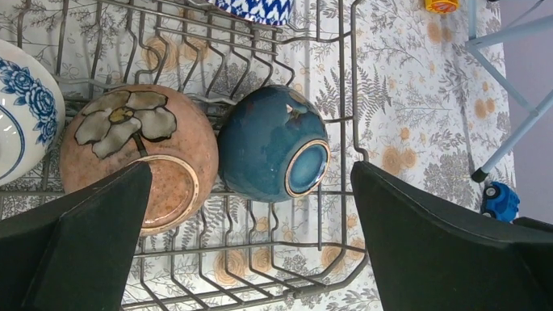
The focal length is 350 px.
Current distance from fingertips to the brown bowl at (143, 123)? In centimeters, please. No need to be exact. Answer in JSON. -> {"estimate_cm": 13}
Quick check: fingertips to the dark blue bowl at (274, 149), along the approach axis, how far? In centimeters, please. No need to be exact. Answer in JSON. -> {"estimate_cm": 10}
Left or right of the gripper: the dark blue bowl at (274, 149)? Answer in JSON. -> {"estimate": "right"}
